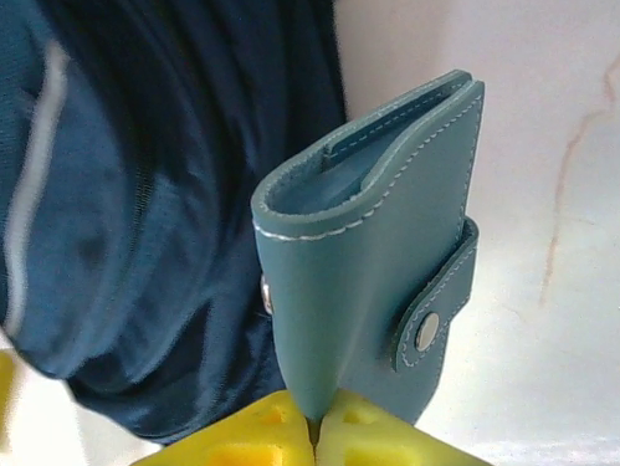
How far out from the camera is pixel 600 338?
18.1 cm

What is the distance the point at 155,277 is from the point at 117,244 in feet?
0.075

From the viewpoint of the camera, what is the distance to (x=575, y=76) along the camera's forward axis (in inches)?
6.86

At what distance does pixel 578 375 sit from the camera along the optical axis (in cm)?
18.8

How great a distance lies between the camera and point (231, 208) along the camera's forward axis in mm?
202

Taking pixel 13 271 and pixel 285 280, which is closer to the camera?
pixel 285 280

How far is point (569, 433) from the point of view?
193 mm

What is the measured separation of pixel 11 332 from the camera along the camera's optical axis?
11.63 inches

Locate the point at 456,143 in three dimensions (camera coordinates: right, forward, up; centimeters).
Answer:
(2.9, 9.7, 1.8)

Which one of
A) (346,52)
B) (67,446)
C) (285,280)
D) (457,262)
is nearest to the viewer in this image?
(285,280)

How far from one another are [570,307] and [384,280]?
130mm

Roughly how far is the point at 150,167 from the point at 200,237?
0.115ft

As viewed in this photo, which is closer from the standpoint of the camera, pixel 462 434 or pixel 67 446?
pixel 462 434

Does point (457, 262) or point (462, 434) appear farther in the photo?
point (462, 434)

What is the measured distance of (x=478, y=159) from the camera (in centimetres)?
20.0

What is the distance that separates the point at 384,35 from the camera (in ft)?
0.714

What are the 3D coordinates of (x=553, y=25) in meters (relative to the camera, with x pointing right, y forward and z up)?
(0.088, 0.176, 0.075)

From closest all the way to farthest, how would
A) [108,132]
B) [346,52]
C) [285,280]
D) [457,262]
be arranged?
[285,280]
[457,262]
[108,132]
[346,52]

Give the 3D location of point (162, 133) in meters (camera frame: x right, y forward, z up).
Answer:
(-0.059, 0.193, 0.039)

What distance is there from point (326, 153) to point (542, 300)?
14.6 centimetres

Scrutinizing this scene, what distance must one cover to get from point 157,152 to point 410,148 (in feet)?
0.450

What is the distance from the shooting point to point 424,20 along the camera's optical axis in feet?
0.676

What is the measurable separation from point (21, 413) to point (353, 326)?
66.6 centimetres
